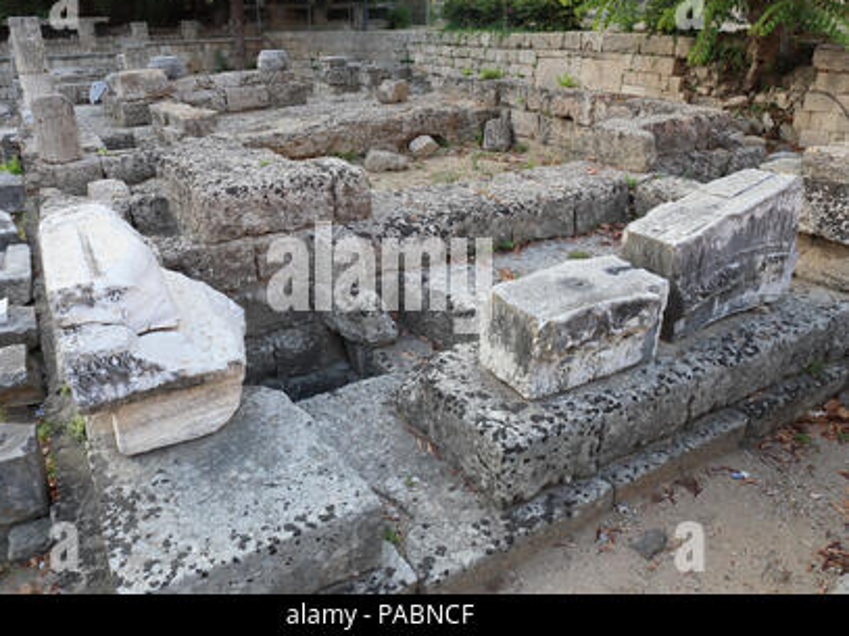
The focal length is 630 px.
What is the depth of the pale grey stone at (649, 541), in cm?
261.1
